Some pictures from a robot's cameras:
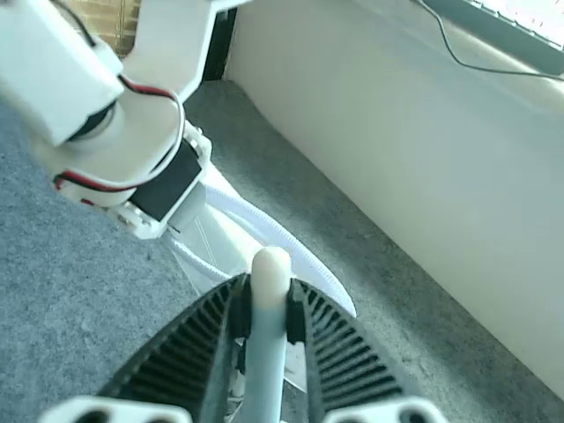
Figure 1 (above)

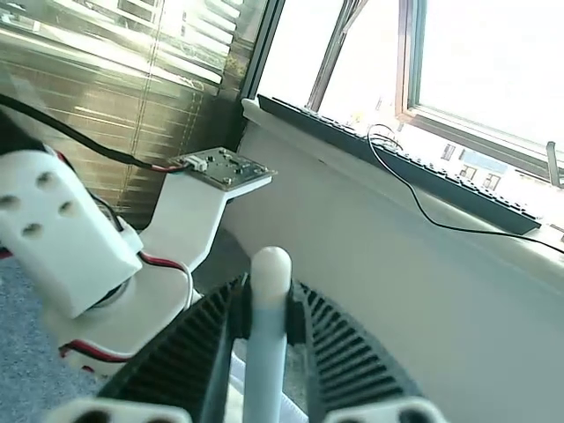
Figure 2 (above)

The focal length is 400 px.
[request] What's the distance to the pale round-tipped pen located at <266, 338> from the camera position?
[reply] Somewhere near 12.2 cm.
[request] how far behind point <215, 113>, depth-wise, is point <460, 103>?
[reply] It's 20.4 cm deeper.
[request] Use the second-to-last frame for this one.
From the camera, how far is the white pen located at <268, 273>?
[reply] 12.1 cm, roughly.
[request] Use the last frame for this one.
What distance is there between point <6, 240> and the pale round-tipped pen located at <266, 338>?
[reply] roughly 8.2 cm
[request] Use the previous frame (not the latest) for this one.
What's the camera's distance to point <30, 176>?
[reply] Depth: 45.0 cm.
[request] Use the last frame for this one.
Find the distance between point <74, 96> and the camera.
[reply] Point <74, 96> sits about 61.4 cm away.
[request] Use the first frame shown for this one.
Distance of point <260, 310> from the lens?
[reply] Roughly 12.2 cm from the viewpoint.
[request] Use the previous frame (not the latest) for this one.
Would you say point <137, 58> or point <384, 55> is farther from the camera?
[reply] Point <384, 55> is the more distant one.
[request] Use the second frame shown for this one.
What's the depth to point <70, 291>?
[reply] It's roughly 13.6 cm from the lens.
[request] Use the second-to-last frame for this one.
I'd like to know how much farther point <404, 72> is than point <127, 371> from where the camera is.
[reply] 42.4 cm, approximately.
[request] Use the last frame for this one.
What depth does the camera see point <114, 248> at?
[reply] Close to 14.1 cm.
